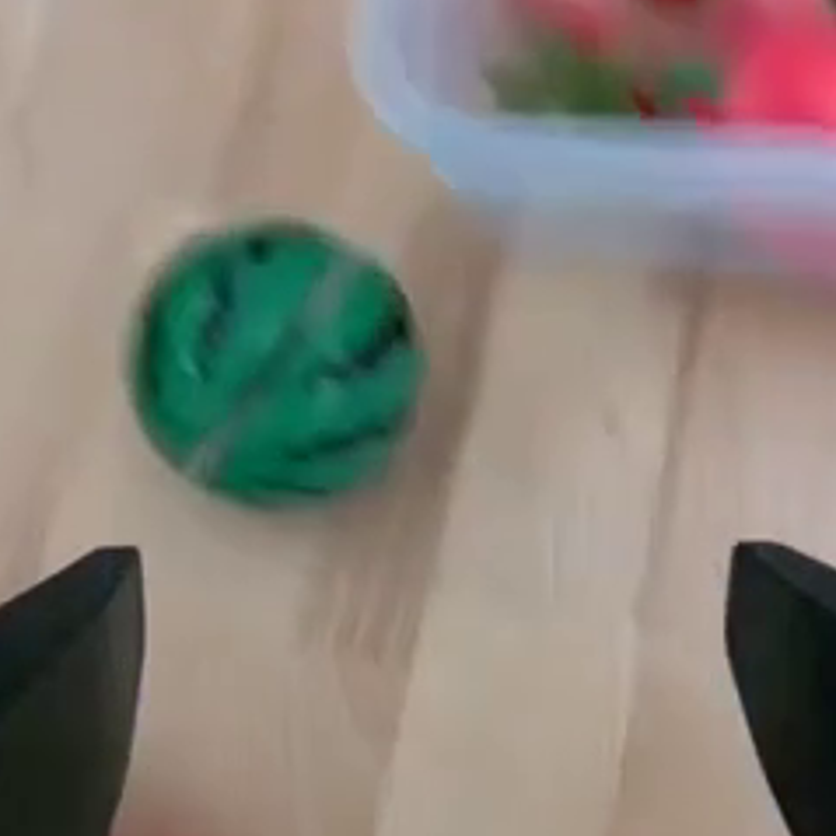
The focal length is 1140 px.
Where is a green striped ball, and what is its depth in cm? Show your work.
Position in the image: (274, 365)
Edge pixels: (131, 362), (421, 362)
Size in pixels = 421 - 131 = 290 px
Physical size ≈ 5.8 cm
Depth = focal length · physical size / size in pixels = 1140 · 5.8 / 290 = 22.8 cm
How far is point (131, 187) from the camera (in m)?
0.297
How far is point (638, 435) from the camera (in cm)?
25.3
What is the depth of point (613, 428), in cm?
25.4
